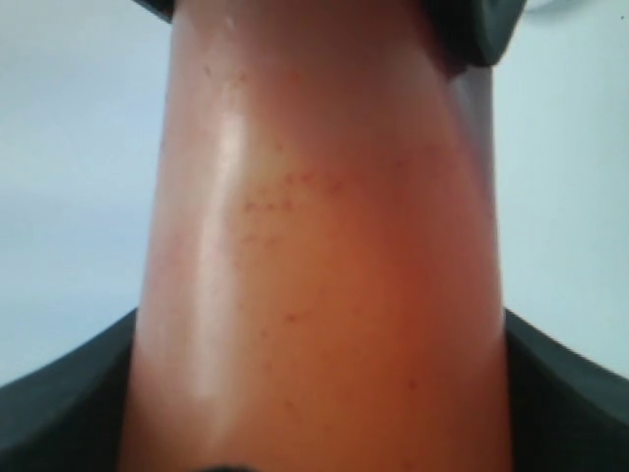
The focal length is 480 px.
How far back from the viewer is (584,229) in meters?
0.31

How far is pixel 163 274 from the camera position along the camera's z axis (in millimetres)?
84

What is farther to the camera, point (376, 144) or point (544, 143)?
point (544, 143)

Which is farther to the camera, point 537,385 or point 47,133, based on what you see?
point 47,133

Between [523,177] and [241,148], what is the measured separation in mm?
296

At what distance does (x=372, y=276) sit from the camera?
74 millimetres

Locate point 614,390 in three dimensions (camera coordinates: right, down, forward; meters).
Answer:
(0.048, 0.028, 0.078)

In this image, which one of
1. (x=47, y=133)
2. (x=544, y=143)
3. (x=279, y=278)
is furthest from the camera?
(x=47, y=133)

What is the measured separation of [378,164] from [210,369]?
0.04 meters

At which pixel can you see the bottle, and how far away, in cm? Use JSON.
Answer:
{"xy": [314, 276], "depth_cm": 7.3}

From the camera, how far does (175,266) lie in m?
0.08

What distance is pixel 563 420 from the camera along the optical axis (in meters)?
0.08

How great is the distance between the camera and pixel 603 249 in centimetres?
31.1

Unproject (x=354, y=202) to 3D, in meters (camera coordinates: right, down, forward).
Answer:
(0.006, -0.002, 0.075)

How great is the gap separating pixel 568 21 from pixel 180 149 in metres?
0.23

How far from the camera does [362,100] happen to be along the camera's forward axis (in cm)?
7.7

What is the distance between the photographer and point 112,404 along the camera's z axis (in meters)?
0.08

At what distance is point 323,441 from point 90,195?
18.22 inches
